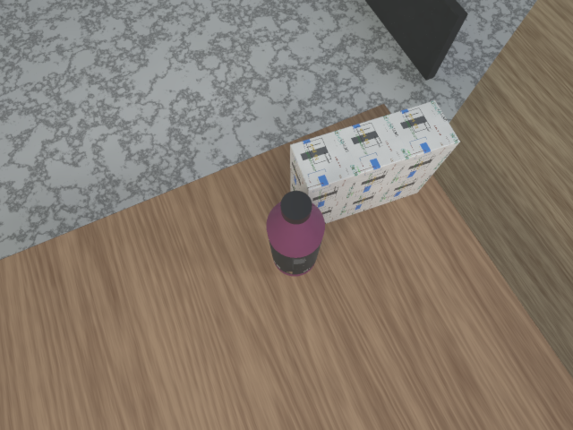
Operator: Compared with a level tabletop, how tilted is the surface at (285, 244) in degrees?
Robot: ~63°
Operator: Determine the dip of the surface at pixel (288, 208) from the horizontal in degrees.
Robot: ~0°
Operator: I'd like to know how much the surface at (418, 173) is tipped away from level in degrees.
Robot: ~90°
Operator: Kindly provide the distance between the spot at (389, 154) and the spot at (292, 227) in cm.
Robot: ~14.7 centimeters
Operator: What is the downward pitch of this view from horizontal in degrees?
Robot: ~70°
